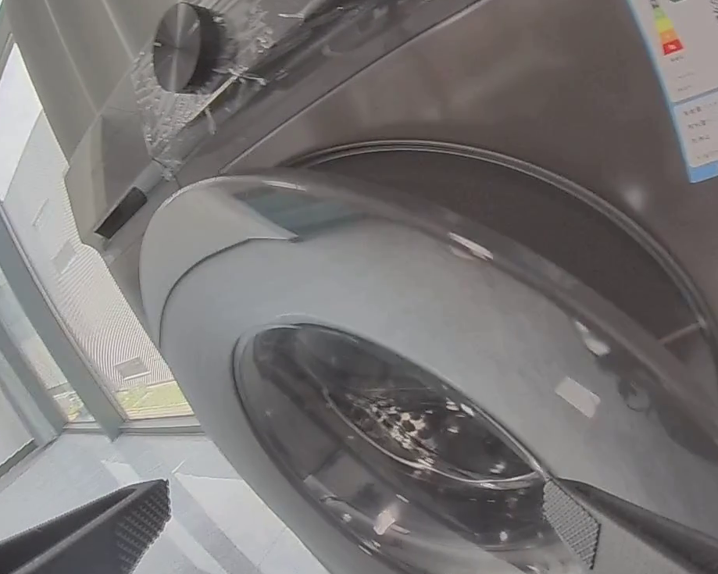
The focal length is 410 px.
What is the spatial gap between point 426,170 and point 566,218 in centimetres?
7.7

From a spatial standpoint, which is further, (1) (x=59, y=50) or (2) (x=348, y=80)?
(1) (x=59, y=50)

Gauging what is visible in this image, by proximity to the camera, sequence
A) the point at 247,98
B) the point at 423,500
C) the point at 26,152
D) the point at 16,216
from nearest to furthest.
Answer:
the point at 247,98
the point at 423,500
the point at 26,152
the point at 16,216

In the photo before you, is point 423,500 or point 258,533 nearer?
point 423,500

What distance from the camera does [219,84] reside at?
228mm

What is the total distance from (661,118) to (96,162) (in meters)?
0.44

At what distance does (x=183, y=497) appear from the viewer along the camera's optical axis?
126.3 cm

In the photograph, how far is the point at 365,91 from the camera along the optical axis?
0.20 meters

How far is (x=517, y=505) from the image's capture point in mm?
365

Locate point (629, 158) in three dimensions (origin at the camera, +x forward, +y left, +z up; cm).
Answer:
(15.9, -12.3, 5.8)

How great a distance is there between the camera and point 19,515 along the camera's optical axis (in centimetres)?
170.3

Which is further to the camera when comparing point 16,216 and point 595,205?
point 16,216

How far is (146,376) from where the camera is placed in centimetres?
189.9

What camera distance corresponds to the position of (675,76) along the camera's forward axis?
0.13m

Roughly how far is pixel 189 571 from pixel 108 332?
4.475ft

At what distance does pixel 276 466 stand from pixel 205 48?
1.210 feet

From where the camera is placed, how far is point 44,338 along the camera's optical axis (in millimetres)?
1981

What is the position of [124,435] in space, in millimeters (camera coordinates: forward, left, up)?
(2187, 1428, -913)

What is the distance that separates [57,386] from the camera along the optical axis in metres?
2.68

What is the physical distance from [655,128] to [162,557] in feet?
4.62

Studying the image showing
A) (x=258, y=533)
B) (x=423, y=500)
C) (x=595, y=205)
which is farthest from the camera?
(x=258, y=533)

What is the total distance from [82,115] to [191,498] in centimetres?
124.4

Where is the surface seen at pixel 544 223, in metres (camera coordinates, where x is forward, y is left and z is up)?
(0.196, -0.095, 0.032)
